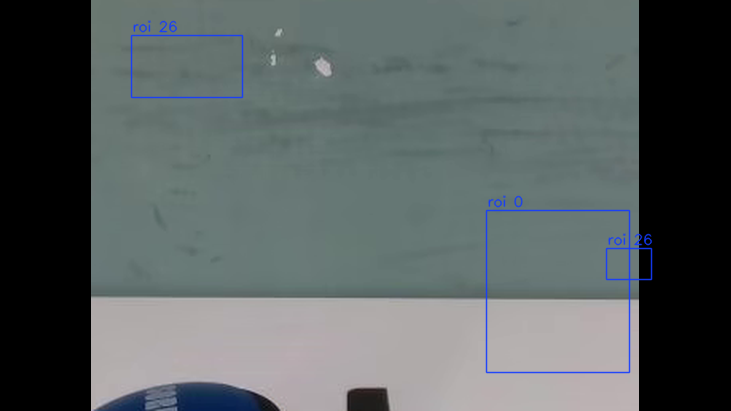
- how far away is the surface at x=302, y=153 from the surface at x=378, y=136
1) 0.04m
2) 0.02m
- 1)
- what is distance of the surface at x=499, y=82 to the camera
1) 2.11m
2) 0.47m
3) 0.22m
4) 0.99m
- 2)
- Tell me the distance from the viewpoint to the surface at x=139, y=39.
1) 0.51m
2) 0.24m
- 1)
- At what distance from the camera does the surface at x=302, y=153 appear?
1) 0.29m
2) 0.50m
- 2)
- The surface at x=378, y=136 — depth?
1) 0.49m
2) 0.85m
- 1)
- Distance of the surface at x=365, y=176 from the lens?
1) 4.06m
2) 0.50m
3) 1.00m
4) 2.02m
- 2)
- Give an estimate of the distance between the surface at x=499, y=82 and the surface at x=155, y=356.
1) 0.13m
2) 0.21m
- 2)
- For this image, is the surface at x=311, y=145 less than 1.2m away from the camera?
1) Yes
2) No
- 1)
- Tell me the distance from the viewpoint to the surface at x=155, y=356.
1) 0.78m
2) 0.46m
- 2)
